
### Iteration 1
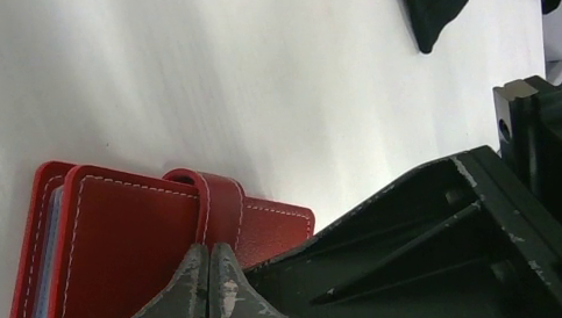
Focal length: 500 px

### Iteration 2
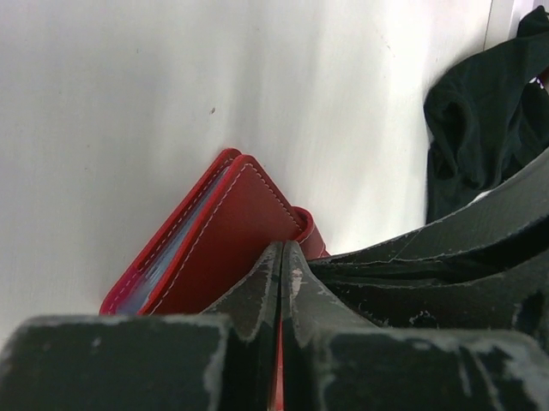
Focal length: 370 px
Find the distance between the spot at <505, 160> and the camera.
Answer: About 37.9 centimetres.
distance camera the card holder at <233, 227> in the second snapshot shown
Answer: About 13.6 centimetres.
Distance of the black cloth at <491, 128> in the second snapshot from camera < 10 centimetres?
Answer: No.
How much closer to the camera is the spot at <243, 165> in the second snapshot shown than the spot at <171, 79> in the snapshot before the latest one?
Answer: 2.6 centimetres.
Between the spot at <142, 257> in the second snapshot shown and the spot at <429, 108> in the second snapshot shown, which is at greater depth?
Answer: The spot at <429, 108> in the second snapshot shown.
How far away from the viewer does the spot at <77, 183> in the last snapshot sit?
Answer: About 10.5 centimetres.
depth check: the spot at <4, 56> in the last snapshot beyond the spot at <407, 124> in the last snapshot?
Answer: No.
